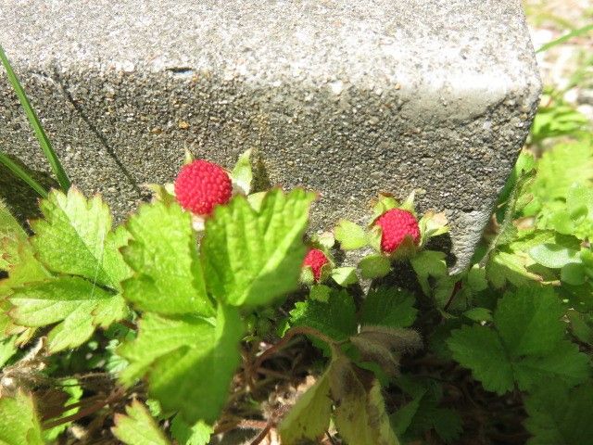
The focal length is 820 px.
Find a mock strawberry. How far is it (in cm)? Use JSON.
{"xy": [202, 186], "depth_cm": 17.2}
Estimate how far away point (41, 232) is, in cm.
18.0
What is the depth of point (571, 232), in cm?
19.2
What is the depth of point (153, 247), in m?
0.154
